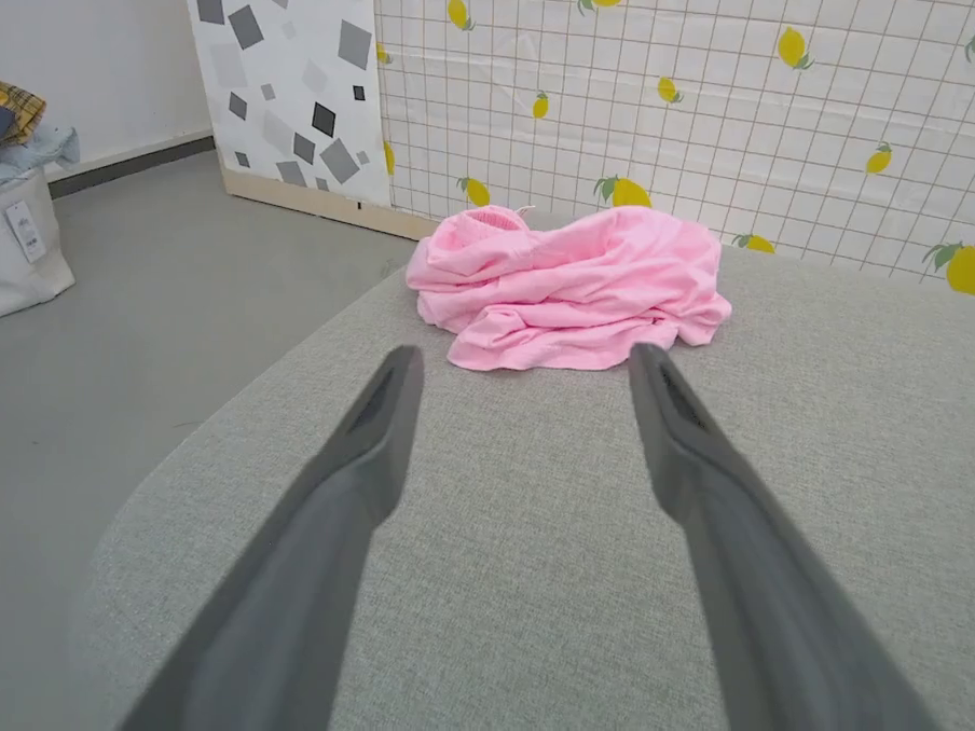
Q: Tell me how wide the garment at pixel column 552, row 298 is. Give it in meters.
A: approximately 0.089 m
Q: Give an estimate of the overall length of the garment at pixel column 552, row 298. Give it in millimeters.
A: approximately 206 mm
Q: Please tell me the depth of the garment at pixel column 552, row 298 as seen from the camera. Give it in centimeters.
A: approximately 34.1 cm
